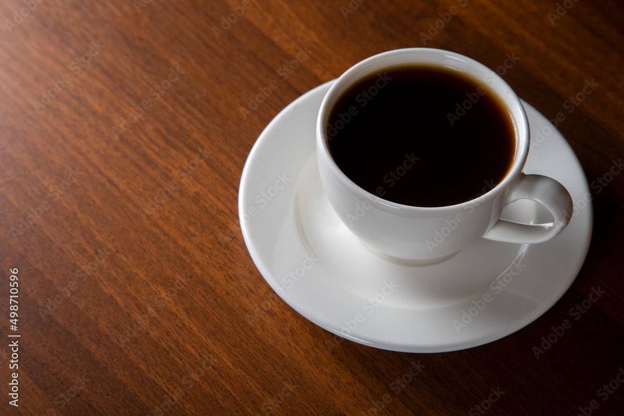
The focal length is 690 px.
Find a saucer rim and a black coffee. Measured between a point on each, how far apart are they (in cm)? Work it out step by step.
Saucer rim: pixel (380, 342), depth ≈ 27.3 cm
Black coffee: pixel (422, 135), depth ≈ 29.3 cm
Gap across the image ≈ 8.6 cm
Depth gap = 29.3 − 27.3 = 2.0 cm
Total distance = √(gap across the image² + depth gap²) = √(8.6² + 2.0²) = 8.8 cm
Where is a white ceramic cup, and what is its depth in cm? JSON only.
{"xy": [440, 220], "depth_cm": 25.9}
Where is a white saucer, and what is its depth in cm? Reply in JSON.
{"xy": [388, 285], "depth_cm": 29.4}
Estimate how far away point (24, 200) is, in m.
0.343
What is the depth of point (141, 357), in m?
0.304
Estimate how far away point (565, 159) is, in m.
0.312
